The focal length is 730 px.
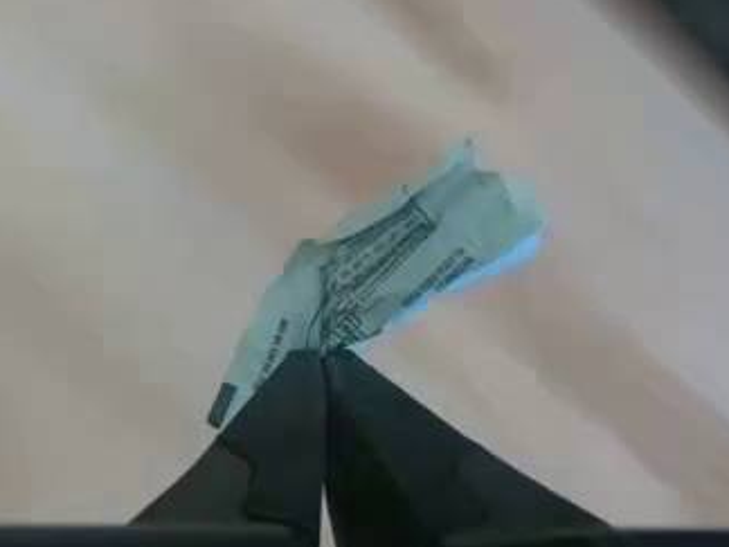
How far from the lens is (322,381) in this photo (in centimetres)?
9.5

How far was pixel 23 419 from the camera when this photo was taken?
19.2 cm

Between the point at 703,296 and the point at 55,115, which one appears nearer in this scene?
the point at 55,115

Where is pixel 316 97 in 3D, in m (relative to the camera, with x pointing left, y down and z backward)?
(0.013, -0.047, -0.195)

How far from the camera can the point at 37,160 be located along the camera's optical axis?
181 millimetres

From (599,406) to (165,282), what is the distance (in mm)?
133

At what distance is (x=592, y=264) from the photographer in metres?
0.222

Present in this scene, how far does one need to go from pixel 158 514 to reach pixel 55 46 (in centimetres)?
15.4

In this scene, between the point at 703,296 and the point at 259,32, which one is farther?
the point at 703,296

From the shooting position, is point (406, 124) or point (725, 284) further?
point (725, 284)

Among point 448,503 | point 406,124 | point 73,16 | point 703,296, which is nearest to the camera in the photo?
point 448,503

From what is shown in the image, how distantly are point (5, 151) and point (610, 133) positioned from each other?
0.165 meters

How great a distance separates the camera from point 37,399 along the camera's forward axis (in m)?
0.192

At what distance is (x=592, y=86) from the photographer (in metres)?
0.212

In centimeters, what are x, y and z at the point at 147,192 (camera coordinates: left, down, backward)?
(5.8, -2.2, -18.9)

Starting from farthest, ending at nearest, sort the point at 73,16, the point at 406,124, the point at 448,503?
the point at 406,124 > the point at 73,16 > the point at 448,503

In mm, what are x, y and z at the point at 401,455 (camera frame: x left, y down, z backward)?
(-3, 18, -74)

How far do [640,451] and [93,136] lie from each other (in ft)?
0.607

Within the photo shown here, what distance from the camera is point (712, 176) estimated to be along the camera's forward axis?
22.5 cm

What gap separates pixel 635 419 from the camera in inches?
9.25

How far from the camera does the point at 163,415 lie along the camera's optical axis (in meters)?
0.201

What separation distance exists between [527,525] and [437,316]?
153 millimetres

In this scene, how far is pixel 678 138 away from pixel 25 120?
18.0 centimetres
